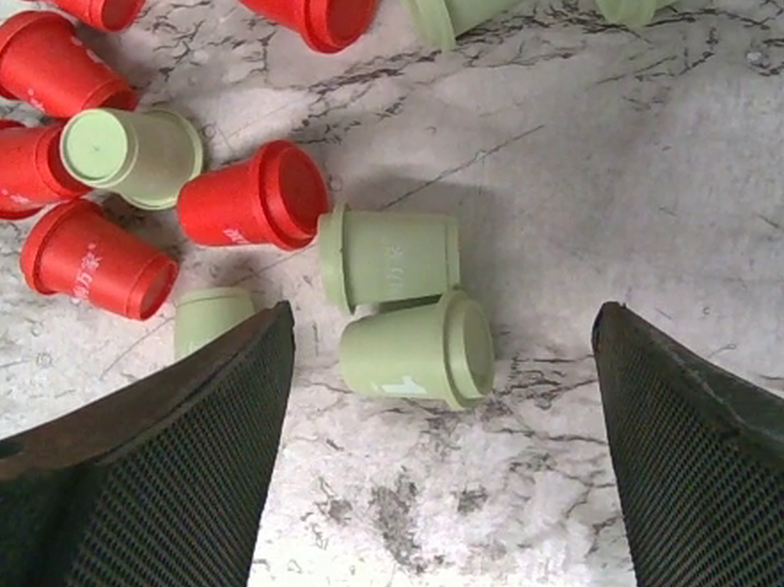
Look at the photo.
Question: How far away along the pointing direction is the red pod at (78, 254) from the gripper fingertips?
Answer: 6.3 cm.

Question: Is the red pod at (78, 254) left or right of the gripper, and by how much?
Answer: Left by 12.0 cm.

